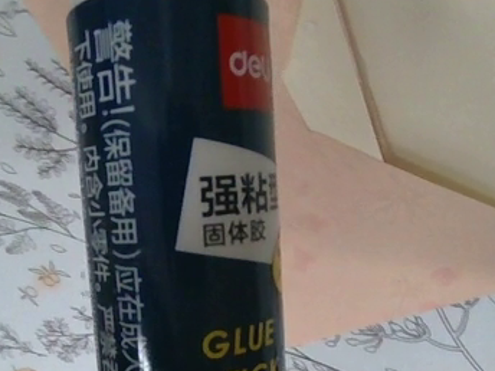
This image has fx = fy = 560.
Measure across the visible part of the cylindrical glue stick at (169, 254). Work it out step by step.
Real size ≈ 2.3 cm
Endpoints: (88, 258), (279, 249)
Apparent size = √((279 - 88)² + (258 - 249)²) = 191 px
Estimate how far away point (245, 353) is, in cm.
6.4
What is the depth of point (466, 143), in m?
0.156
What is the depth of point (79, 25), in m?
0.063
